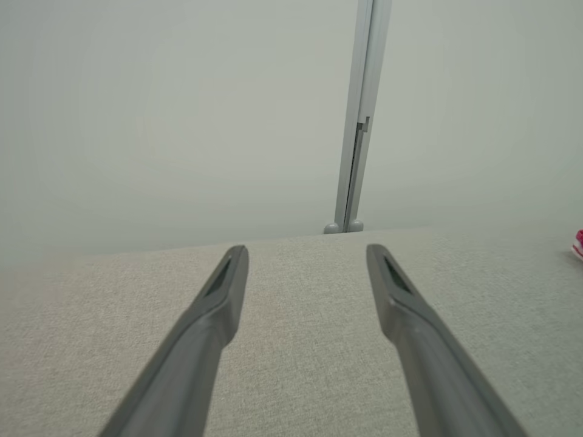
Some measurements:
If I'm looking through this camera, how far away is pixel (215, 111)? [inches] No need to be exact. The camera is 24 in from pixel (215, 111).
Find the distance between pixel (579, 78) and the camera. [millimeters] Depth: 737 mm.
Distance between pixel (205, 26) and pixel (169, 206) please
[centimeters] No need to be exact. About 36 cm.
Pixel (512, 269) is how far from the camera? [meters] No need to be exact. Looks like 0.36 m.
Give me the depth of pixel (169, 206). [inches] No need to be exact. Estimated at 26 in.
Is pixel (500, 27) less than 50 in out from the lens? Yes
